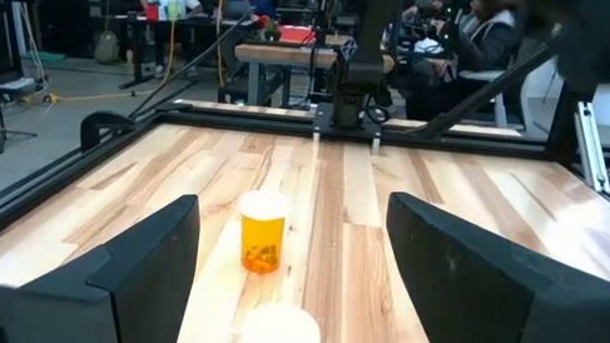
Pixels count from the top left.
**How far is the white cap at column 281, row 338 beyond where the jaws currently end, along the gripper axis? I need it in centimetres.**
7.9 cm.

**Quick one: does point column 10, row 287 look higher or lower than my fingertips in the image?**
Lower.

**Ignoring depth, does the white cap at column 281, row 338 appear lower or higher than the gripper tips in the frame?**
Lower.

